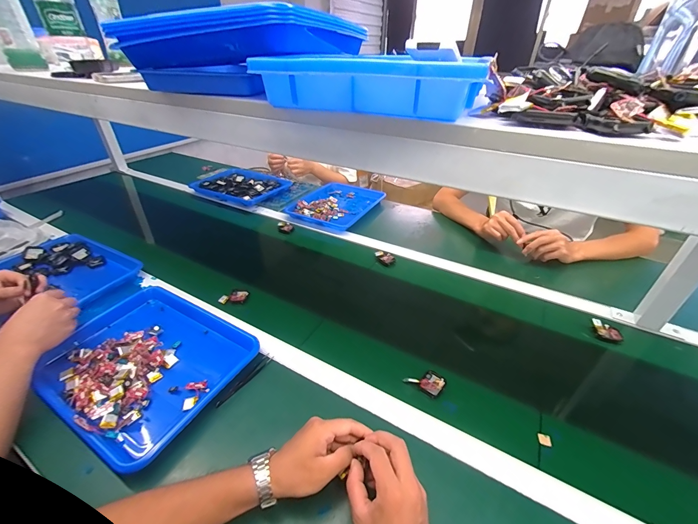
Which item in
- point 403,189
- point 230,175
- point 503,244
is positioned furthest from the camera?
point 403,189

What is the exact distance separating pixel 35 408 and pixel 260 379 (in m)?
0.37

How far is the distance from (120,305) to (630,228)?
4.089ft

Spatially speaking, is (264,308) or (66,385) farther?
(264,308)

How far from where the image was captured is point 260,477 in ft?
1.15

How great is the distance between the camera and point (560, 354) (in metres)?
1.07

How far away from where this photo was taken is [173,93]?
1.306ft

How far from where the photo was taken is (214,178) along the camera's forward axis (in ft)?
3.90

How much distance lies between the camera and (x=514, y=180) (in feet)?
0.86

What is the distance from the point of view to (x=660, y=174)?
0.709 ft

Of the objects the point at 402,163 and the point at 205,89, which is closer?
the point at 402,163

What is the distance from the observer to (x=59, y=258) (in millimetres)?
761

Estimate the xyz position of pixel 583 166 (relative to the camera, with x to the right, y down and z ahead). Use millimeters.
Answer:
(179, -73, 236)

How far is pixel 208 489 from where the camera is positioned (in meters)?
0.34

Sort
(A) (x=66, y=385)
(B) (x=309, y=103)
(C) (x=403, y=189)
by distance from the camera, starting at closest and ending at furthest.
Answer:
1. (B) (x=309, y=103)
2. (A) (x=66, y=385)
3. (C) (x=403, y=189)

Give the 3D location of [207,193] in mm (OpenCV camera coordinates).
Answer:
(-516, -250, 1125)

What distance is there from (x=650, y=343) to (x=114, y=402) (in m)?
0.98

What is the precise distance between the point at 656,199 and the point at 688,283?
511 millimetres

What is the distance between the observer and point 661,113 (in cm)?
24.2

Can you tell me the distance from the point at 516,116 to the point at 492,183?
0.06 metres

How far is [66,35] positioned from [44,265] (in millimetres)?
503

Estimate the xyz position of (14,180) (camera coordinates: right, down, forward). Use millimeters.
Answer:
(-1563, -380, 1443)

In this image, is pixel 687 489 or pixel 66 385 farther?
pixel 66 385
